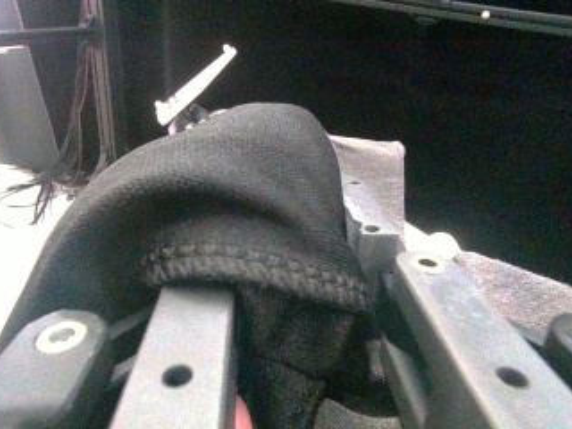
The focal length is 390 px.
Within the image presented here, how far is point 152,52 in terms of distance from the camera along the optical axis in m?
1.37

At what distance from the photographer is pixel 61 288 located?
0.255ft

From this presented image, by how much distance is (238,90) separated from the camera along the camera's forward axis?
1.32 meters

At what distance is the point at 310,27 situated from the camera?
1.14m

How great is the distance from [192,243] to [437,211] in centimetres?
125.3

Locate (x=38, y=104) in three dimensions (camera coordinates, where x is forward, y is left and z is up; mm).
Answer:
(1550, 1025, 456)

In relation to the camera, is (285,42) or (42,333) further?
(285,42)

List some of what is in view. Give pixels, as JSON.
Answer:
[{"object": "hemmed garment", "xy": [229, 179]}]

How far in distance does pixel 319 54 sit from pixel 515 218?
75.1 centimetres

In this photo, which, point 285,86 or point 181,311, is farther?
point 285,86

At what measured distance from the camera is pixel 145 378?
54 mm

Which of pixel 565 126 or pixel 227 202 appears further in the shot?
pixel 565 126

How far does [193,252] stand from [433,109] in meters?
1.17

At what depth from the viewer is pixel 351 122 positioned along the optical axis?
1.22 meters

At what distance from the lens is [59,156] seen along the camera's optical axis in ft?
5.61

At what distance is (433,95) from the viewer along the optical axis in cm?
109.8

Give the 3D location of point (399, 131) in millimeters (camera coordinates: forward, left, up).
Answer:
(1176, -338, 249)

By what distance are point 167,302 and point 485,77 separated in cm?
116.8
